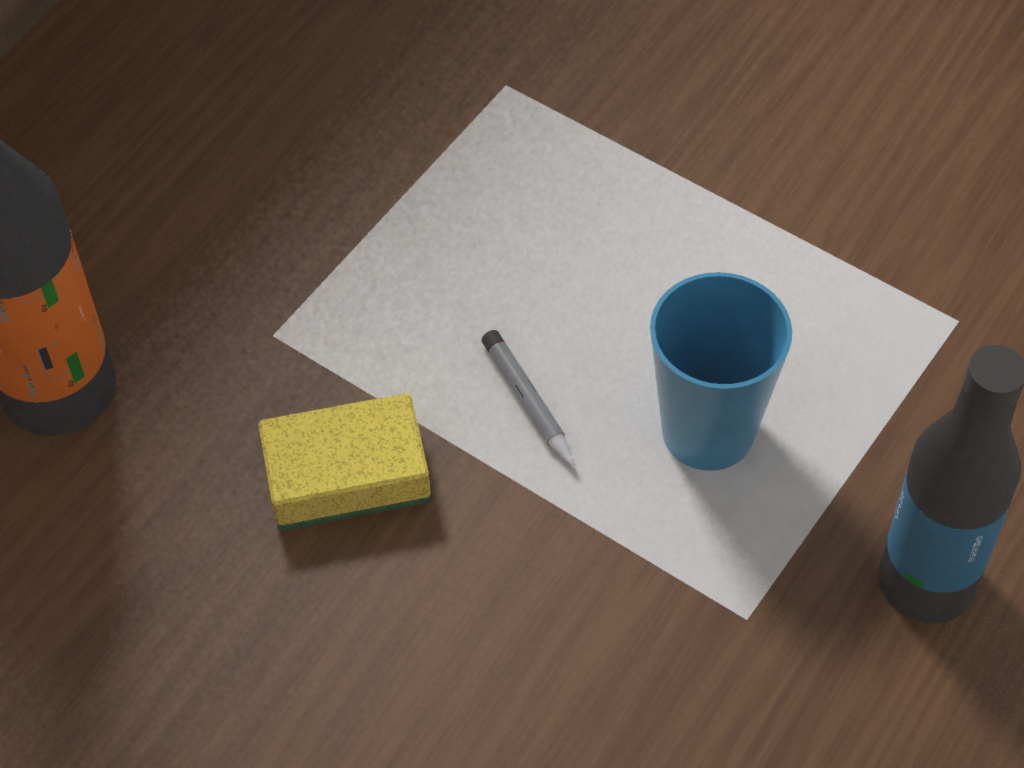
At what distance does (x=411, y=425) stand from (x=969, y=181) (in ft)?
1.449

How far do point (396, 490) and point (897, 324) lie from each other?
14.03 inches

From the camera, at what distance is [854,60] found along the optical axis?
4.822 feet

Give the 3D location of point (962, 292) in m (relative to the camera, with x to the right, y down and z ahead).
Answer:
(0.302, -0.061, 1.353)

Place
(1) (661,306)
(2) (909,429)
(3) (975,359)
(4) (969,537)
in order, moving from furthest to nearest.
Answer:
1. (2) (909,429)
2. (1) (661,306)
3. (4) (969,537)
4. (3) (975,359)

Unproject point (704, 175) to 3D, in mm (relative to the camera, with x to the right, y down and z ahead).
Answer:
(135, -146, 1412)

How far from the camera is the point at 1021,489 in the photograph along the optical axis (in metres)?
1.268

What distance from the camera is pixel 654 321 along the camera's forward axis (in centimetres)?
120.4

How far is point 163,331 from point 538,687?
36.0 centimetres

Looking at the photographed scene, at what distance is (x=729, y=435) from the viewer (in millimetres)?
1235

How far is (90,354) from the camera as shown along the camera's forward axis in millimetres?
1261

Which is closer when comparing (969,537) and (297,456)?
(969,537)

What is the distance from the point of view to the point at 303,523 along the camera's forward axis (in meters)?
1.256

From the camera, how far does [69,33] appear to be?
149.5 cm

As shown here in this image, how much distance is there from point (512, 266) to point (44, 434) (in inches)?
12.98

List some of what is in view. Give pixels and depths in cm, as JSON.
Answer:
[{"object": "sponge", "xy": [344, 461], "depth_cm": 124.6}, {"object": "cup", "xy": [716, 349], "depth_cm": 127.3}]

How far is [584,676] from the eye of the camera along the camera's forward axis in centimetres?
120.1

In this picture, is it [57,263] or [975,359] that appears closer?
[975,359]
